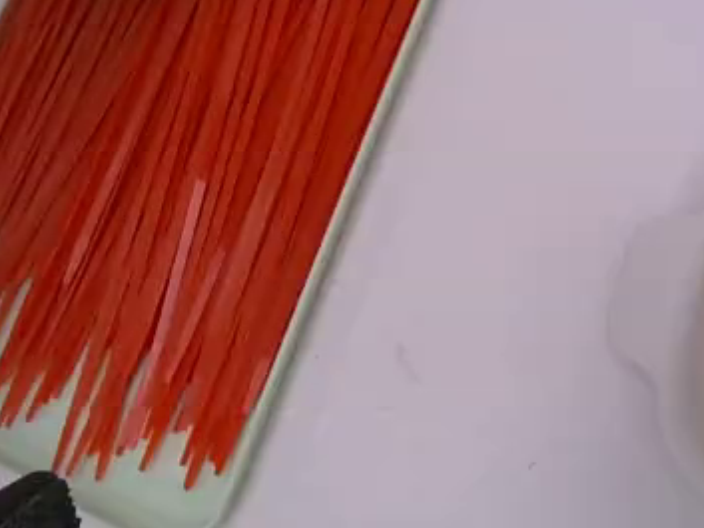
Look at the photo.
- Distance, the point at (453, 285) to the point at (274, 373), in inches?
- roughly 4 in
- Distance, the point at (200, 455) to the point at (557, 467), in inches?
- roughly 7 in
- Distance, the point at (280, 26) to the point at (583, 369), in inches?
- roughly 9 in
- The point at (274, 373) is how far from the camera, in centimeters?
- Maybe 37 cm.
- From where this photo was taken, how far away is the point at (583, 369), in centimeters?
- Somewhere near 33 cm.
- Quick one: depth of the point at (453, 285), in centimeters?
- Depth: 36 cm.
